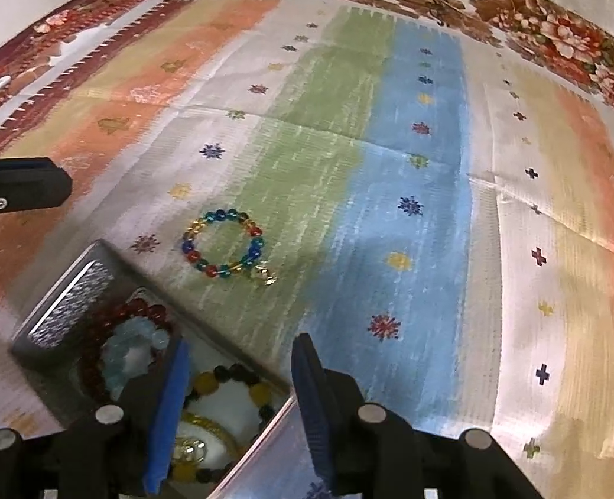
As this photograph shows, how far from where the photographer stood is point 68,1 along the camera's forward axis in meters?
0.65

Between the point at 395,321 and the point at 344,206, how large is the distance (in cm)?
10.8

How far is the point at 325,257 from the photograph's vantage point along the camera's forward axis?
0.28 meters

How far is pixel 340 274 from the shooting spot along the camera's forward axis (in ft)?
0.88

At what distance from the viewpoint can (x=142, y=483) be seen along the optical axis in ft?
0.19

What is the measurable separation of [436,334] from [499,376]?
5.8cm

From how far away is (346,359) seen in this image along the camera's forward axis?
227 millimetres

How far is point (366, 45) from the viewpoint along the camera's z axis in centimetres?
48.4

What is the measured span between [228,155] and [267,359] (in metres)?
0.20

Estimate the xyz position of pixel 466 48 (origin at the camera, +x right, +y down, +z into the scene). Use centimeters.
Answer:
(30.1, -35.3, 53.2)

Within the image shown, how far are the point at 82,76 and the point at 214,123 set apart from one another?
0.917 ft

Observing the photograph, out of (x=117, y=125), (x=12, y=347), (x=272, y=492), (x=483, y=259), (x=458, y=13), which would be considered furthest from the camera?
(x=458, y=13)

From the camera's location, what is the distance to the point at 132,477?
57 millimetres

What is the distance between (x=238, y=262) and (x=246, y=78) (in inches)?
10.30

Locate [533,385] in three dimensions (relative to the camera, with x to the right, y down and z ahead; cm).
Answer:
(17.5, 9.7, 22.0)

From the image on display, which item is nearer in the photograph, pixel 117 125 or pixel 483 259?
pixel 483 259

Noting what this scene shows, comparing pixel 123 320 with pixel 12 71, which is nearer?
pixel 123 320

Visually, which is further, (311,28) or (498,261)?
(311,28)

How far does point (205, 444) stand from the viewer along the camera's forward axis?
0.19 m

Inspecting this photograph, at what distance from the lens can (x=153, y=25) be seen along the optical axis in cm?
52.9

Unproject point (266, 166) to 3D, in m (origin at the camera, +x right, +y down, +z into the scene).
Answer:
(-0.036, -0.076, 0.325)

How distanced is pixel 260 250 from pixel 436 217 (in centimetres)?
15.4

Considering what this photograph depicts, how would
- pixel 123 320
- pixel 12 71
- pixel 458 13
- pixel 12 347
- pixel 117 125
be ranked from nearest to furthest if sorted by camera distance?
1. pixel 12 347
2. pixel 123 320
3. pixel 117 125
4. pixel 12 71
5. pixel 458 13
